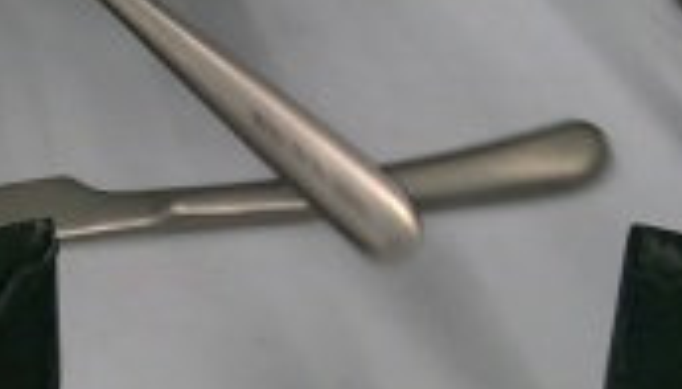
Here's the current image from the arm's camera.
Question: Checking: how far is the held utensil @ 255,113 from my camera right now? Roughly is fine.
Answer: 15 cm

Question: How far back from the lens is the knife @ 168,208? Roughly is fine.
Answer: 21 cm

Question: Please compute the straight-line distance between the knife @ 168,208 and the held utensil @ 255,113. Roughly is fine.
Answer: 7 cm

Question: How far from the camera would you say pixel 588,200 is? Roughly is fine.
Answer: 21 cm

